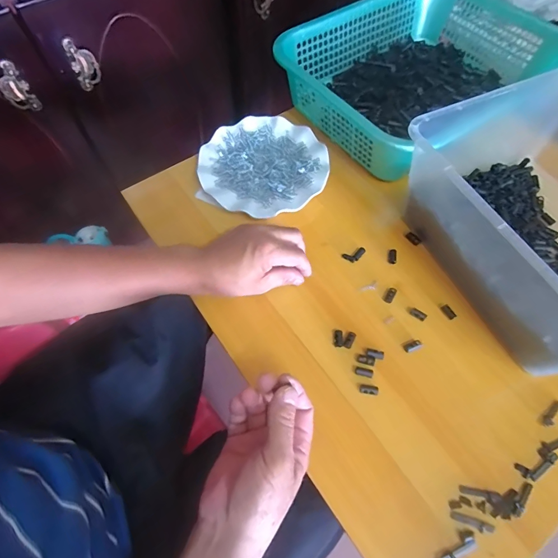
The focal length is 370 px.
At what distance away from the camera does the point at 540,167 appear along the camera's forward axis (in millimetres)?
545

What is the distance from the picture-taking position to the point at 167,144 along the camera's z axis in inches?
33.27

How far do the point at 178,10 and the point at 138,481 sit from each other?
0.734 metres

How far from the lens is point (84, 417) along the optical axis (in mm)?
434

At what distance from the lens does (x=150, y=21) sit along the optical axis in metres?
0.625

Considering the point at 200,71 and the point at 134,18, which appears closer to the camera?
the point at 134,18

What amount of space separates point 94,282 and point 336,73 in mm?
535

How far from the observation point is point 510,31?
609 mm

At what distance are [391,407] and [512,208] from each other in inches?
12.20

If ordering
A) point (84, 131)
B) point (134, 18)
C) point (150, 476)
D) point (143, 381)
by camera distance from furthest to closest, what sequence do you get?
point (84, 131) → point (134, 18) → point (143, 381) → point (150, 476)

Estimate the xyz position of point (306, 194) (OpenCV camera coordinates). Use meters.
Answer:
(0.037, -0.116, 0.504)

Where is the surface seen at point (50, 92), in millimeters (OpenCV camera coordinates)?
(-410, -336, 640)

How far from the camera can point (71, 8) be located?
1.780 ft

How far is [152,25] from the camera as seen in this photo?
0.631 meters

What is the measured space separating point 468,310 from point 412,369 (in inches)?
4.14

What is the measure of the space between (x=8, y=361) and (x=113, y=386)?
0.133 meters

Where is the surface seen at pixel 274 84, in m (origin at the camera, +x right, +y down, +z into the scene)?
(-0.010, -0.438, 0.813)

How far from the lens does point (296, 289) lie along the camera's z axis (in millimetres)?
449

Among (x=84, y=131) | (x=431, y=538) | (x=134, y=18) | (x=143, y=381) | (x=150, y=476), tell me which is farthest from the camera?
(x=84, y=131)

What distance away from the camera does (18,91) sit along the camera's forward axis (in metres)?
0.582

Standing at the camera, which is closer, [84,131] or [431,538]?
[431,538]

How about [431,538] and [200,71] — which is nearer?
[431,538]

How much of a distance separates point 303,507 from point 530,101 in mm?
553
